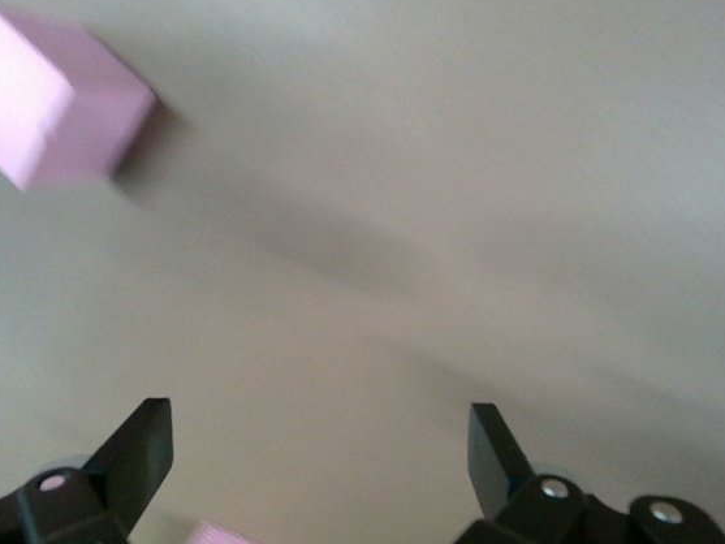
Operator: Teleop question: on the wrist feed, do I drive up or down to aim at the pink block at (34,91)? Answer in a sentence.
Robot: I'd say up.
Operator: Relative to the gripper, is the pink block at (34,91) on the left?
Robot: yes
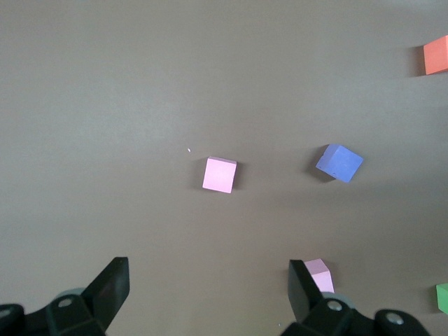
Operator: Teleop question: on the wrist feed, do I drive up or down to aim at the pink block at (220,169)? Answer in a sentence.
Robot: I'd say up.
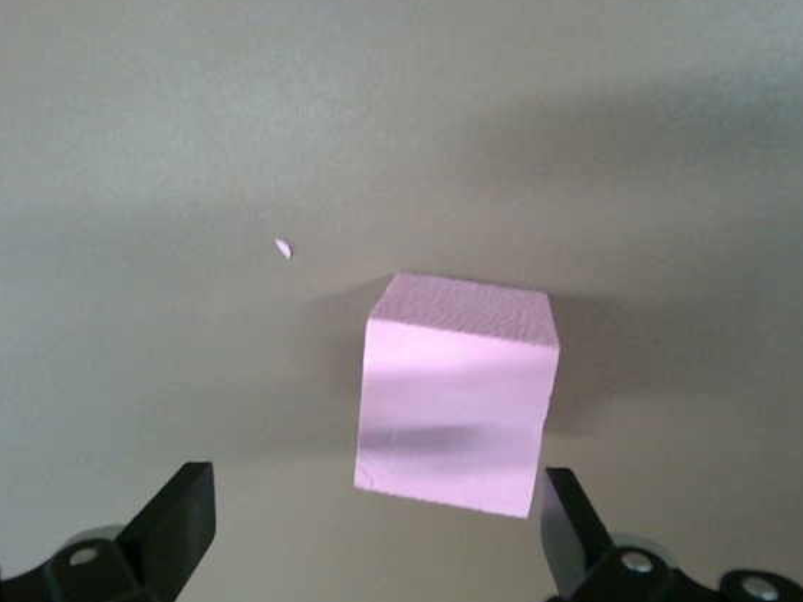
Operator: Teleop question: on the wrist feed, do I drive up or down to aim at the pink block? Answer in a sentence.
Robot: I'd say up.
